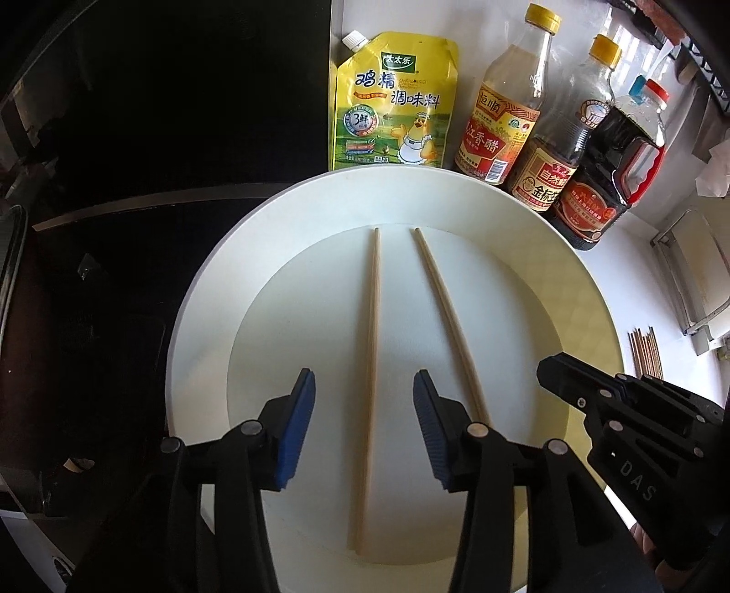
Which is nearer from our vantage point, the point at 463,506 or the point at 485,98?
the point at 463,506

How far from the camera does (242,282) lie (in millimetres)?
172

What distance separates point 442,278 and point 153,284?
263mm

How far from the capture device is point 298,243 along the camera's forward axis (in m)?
0.204

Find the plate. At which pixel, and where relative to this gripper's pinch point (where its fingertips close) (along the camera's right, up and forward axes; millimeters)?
(205,319), offset (-91, 26, 12)

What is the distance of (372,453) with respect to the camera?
0.505 ft

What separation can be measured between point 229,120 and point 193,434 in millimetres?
252

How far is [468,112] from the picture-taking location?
0.244 metres

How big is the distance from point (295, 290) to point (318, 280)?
0.059 feet

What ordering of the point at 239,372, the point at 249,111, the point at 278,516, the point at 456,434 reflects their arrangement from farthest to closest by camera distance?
the point at 249,111
the point at 239,372
the point at 278,516
the point at 456,434

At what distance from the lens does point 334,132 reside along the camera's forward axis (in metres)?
0.258

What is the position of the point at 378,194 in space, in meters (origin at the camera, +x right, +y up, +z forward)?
(0.011, 0.085, 0.202)

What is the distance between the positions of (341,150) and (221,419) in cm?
28.1

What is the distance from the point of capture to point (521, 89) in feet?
0.543

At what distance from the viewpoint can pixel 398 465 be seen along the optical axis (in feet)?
0.498

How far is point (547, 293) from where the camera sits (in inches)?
8.08

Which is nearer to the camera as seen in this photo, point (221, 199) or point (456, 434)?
point (456, 434)

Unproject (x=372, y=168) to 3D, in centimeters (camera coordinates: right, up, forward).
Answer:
(0.6, 9.8, 18.2)
